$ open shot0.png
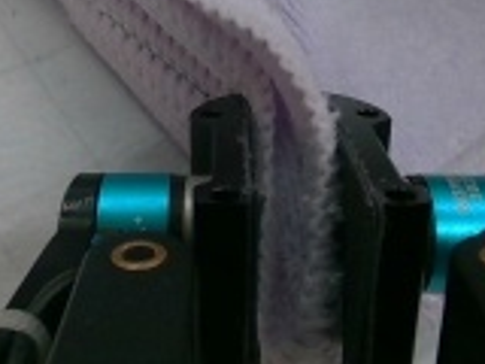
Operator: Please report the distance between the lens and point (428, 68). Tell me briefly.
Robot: Roughly 13.3 cm from the viewpoint.
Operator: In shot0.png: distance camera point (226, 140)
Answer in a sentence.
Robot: It's about 8.2 cm away.
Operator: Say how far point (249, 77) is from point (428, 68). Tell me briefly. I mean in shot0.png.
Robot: About 5.5 cm, straight-line.
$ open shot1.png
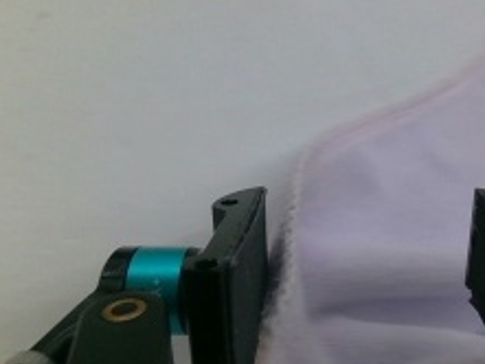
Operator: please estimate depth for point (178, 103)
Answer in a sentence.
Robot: Point (178, 103) sits about 16.3 cm away.
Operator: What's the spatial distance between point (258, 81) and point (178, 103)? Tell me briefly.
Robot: Estimated: 2.9 cm.
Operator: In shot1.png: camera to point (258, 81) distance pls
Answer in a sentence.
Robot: Its depth is about 17.2 cm.
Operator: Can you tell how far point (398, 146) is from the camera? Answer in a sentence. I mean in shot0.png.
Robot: The depth is 11.6 cm.
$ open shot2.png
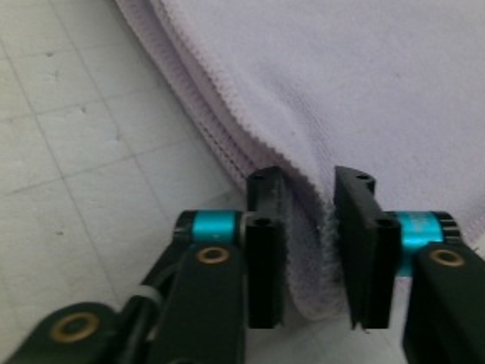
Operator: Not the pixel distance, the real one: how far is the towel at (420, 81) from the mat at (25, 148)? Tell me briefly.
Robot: Just about 16.2 cm.
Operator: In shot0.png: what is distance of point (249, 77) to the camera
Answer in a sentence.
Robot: It's 9.4 cm away.
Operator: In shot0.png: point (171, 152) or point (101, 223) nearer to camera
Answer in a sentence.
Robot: That would be point (101, 223).
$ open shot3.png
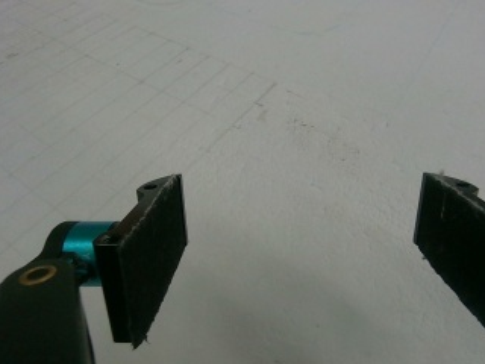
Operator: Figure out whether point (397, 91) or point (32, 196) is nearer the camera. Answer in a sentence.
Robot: Point (32, 196) is closer to the camera.
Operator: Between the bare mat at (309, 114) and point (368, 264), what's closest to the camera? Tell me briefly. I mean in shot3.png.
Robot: Looks like point (368, 264).
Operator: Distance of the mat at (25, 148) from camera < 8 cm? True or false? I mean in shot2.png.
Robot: False.
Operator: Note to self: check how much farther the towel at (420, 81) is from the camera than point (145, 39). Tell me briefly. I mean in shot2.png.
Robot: About 4.2 cm.
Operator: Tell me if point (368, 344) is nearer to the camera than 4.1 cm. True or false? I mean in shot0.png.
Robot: False.
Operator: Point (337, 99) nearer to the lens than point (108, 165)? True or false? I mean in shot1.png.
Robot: False.
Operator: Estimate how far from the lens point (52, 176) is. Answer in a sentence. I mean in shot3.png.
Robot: It's 18.4 cm away.
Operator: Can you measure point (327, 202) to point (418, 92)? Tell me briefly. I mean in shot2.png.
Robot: Approximately 10.1 cm.
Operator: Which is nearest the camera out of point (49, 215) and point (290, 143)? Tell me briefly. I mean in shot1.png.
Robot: Closer: point (49, 215)
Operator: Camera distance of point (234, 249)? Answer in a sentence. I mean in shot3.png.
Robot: It's 15.0 cm away.
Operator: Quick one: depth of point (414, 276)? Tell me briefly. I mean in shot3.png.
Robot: Approximately 13.6 cm.
